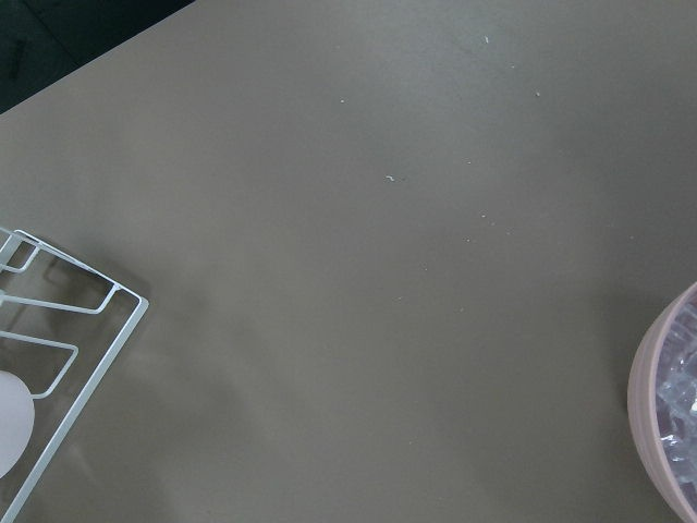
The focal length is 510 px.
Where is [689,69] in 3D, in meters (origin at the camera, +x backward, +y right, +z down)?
(-0.450, 0.305, -0.175)

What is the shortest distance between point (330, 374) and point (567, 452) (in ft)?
0.60

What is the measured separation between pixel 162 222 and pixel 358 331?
0.19m

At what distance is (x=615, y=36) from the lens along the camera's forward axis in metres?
0.46

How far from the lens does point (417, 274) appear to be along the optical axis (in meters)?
0.41

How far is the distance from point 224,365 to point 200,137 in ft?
0.67

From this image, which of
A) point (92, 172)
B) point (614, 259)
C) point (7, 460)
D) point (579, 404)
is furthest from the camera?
point (92, 172)

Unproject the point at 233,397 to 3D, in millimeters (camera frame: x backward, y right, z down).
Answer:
(-390, -89, 102)

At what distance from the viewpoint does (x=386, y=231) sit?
0.42 m

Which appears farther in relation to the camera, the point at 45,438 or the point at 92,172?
the point at 92,172

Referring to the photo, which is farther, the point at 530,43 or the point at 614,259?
the point at 530,43

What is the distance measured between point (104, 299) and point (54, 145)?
15.6cm

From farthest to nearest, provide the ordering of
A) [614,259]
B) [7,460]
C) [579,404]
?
[614,259]
[579,404]
[7,460]

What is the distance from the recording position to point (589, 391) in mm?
381

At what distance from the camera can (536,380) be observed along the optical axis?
1.262 ft

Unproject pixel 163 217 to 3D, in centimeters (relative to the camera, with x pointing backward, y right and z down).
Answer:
(-43.2, -15.8, -4.0)

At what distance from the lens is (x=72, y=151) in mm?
453

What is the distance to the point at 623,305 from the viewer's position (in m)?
0.40

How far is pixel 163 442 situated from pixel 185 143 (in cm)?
25.2

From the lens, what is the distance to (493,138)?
44.0cm

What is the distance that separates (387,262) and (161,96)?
0.26m

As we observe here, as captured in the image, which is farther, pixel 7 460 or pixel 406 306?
pixel 406 306

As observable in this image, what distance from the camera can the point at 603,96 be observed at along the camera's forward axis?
44.6 cm
